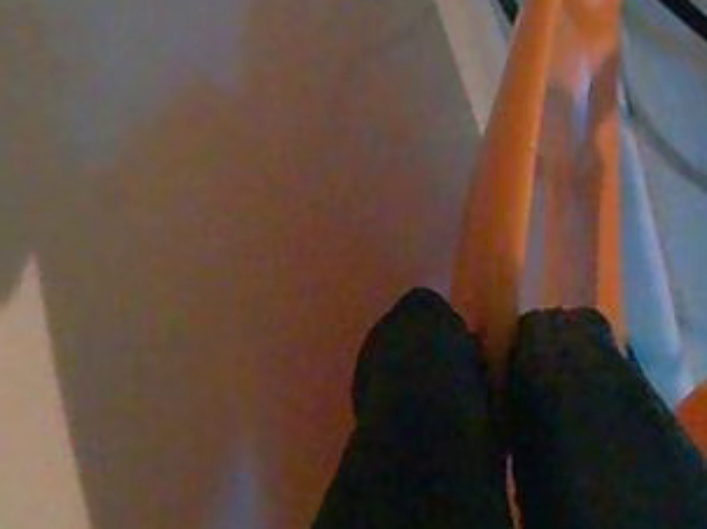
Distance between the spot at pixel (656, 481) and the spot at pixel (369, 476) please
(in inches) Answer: About 0.8 inches
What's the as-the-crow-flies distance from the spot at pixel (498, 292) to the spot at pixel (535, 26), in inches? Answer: About 1.3 inches
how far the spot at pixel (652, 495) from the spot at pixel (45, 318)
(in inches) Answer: About 2.3 inches
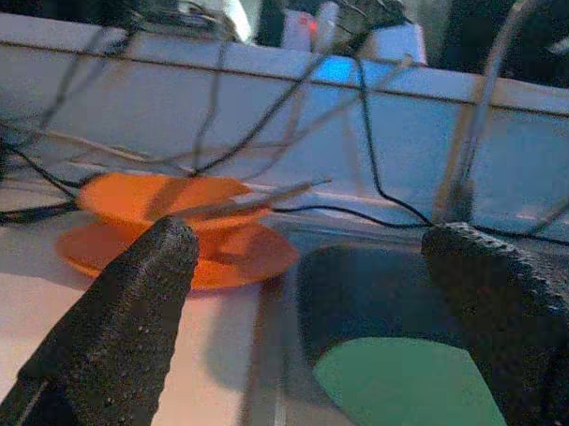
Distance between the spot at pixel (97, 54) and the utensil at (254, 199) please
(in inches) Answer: About 12.7 inches
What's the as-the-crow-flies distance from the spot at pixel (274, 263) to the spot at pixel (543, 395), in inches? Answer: About 12.4 inches
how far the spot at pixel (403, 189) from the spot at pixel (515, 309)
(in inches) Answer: About 20.6 inches
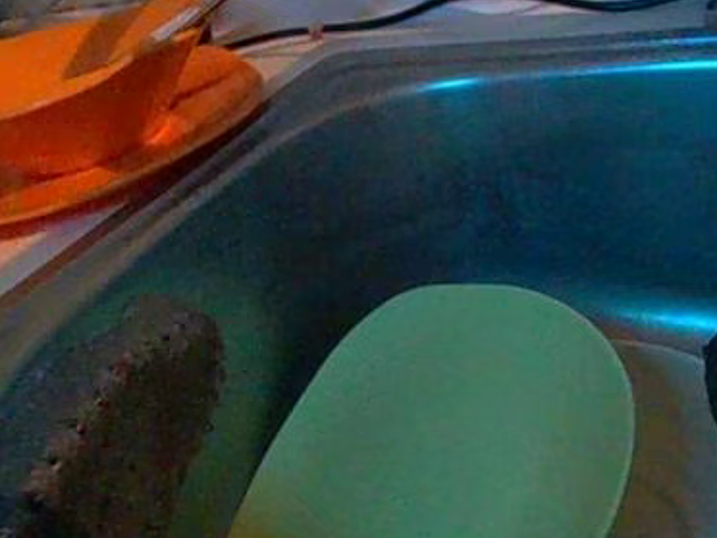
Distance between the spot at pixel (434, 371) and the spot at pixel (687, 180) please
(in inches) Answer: About 6.7 inches
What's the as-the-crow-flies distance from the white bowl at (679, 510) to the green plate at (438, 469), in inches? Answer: About 4.1 inches
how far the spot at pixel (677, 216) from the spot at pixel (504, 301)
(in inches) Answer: About 4.8 inches
